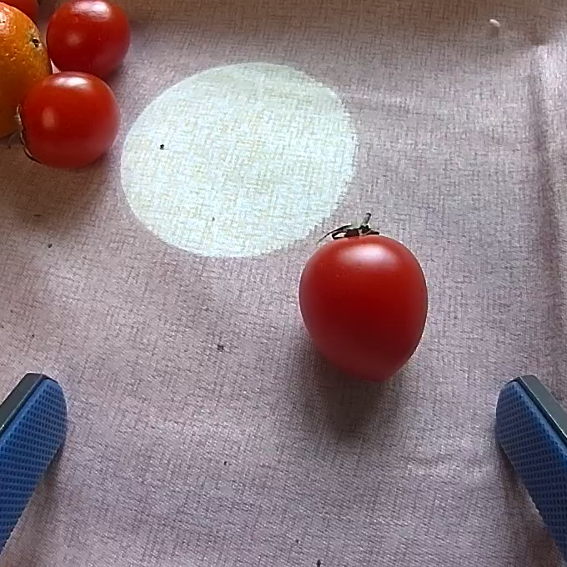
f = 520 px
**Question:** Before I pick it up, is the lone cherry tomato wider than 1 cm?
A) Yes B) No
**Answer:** A

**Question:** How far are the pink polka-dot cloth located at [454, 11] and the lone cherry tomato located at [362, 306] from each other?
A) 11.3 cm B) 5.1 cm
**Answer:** A

